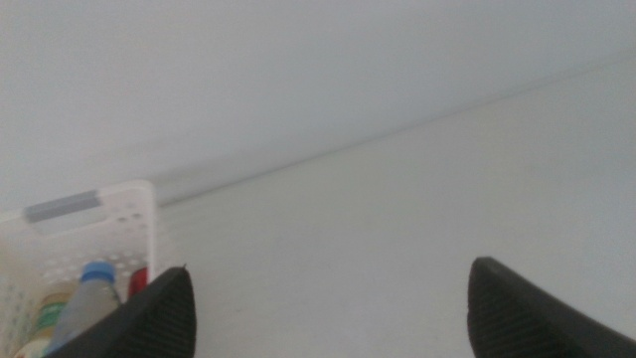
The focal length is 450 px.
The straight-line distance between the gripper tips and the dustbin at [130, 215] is 0.41 metres.
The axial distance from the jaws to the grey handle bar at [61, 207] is 0.31 metres.
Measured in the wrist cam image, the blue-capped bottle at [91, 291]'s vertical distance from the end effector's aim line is 0.20 metres down.
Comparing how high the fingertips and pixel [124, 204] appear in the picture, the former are lower.
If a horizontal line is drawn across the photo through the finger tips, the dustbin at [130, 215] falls above it.
